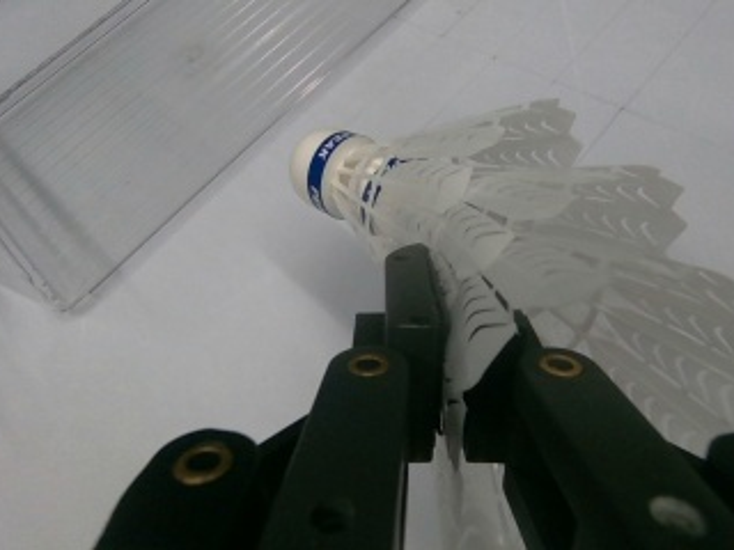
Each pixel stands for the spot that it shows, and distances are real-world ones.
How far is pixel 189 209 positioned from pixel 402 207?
0.125 meters

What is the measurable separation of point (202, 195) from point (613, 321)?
0.556ft

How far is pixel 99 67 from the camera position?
282 mm

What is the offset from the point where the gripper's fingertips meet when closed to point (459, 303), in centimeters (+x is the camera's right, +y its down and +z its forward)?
(0.2, -0.3, -1.9)

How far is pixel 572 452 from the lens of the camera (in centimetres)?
5.6

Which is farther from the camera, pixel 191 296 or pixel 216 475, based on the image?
pixel 191 296

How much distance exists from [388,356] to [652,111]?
16.7 cm

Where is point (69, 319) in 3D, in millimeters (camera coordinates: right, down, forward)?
(-119, 18, 205)

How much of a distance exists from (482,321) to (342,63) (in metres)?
0.190

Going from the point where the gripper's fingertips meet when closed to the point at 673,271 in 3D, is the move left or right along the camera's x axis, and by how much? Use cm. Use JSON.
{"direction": "right", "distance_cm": 7.9}

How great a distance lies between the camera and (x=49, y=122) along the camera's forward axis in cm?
26.9

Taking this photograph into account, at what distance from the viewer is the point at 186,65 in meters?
0.264

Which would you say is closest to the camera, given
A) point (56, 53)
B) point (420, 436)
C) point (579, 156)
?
point (420, 436)

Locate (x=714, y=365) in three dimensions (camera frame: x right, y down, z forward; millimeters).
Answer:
(92, 24, 126)

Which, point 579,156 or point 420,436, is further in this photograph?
point 579,156

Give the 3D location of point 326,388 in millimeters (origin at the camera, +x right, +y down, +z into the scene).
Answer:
(-5, 16, 70)

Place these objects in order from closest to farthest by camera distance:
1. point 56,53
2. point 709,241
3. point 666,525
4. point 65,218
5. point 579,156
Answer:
point 666,525 < point 709,241 < point 579,156 < point 65,218 < point 56,53

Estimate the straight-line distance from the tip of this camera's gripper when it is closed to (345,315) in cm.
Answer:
6.7

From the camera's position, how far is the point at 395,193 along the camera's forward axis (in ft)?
0.423

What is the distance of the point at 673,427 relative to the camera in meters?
0.125

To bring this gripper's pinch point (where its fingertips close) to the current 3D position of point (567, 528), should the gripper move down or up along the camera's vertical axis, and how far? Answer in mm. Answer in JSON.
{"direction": "down", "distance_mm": 22}

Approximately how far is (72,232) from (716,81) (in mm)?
273

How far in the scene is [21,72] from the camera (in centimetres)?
30.0

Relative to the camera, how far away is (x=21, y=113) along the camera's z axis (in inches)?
11.03

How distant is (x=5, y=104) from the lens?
0.289m

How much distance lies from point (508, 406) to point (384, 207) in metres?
0.068
